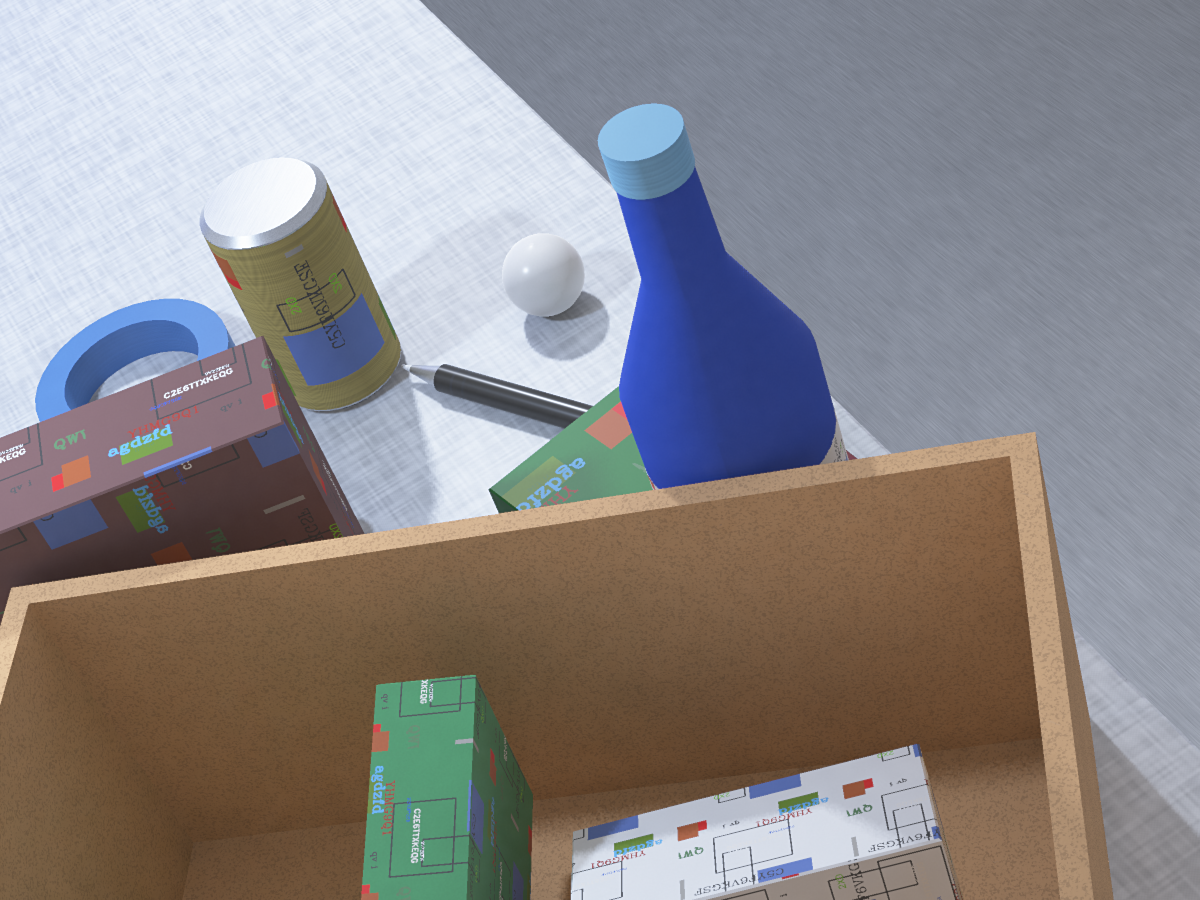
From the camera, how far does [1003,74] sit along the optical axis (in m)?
2.39

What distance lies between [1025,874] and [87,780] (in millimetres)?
372

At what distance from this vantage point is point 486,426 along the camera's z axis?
1141mm

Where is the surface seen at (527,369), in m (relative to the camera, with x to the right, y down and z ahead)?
(-0.037, -0.041, 1.162)

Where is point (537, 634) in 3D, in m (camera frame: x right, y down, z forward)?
(-0.024, 0.072, 0.887)

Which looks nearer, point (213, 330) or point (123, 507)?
point (123, 507)

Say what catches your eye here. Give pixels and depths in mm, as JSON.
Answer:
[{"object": "can", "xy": [301, 281], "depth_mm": 1114}]

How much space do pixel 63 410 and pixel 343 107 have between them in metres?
0.28

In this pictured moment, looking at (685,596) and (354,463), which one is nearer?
(685,596)

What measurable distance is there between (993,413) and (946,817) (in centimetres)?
118.8

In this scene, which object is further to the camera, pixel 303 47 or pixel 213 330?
pixel 303 47

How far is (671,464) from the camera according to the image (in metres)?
0.84

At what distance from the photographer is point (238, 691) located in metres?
0.92

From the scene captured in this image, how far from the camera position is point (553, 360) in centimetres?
116.1

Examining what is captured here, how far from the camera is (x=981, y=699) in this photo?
0.91 metres

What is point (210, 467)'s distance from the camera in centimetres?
89.0

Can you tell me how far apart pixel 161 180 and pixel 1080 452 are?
0.95 metres

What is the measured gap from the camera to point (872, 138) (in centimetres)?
237.4
